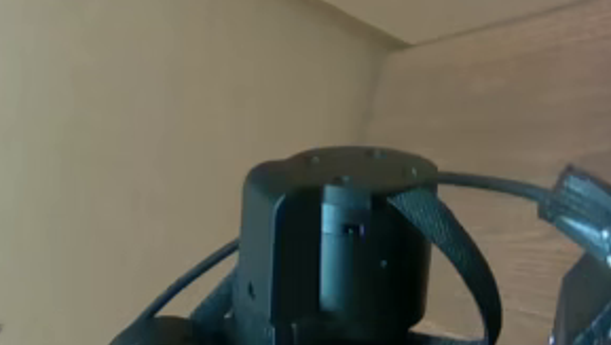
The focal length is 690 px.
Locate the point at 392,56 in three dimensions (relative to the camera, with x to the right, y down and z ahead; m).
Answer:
(0.125, -0.176, 1.104)

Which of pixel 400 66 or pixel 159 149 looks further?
pixel 400 66

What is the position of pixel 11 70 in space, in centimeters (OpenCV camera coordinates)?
(-39.3, -13.8, 87.3)

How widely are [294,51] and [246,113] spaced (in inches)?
4.88

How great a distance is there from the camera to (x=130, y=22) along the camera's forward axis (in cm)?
94.8

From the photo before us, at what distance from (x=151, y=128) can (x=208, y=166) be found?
10.1 centimetres

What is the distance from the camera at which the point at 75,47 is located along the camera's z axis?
912 mm

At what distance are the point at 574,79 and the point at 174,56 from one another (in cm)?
50.6

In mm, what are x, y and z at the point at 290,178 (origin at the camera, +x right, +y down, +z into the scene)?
(-7, 2, 254)

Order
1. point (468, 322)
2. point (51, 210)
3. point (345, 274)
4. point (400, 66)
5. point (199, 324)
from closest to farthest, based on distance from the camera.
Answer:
point (345, 274) < point (199, 324) < point (468, 322) < point (51, 210) < point (400, 66)

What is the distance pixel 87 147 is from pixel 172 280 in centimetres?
22.5

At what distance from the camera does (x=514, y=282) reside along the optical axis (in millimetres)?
742

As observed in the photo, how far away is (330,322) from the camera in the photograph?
0.251 meters

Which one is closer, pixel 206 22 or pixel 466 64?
pixel 466 64

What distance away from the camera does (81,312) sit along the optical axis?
0.906m

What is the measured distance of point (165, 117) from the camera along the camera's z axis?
0.969 meters

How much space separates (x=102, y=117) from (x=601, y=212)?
777 millimetres

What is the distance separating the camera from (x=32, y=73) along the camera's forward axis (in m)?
0.886

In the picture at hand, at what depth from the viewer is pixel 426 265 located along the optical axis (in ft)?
0.862

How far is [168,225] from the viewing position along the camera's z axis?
38.01 inches

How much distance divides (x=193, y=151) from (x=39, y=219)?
240 mm

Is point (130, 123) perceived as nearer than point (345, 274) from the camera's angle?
No

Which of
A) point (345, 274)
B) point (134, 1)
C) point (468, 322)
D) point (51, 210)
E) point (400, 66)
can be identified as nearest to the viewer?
point (345, 274)
